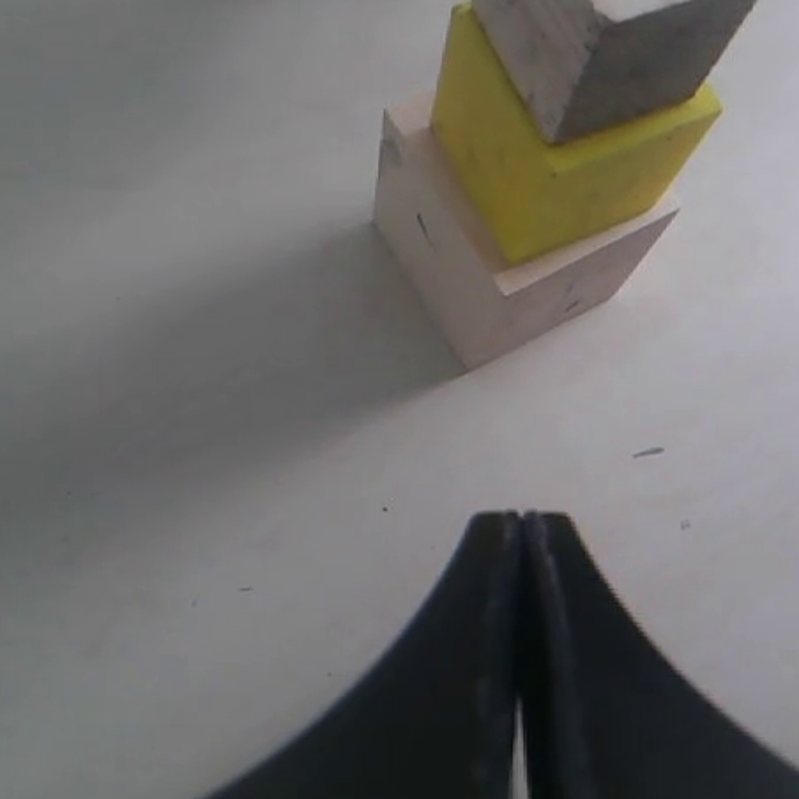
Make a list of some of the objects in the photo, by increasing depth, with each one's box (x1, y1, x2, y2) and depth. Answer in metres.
1. yellow block: [431, 4, 721, 263], 0.250 m
2. light wooden block: [375, 95, 679, 368], 0.306 m

